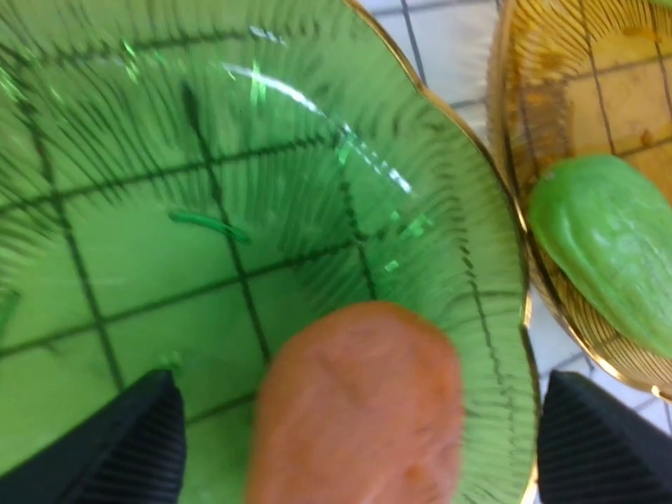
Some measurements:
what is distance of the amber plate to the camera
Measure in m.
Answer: 0.311
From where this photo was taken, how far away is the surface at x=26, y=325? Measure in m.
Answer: 0.186
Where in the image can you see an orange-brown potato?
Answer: x=355, y=413
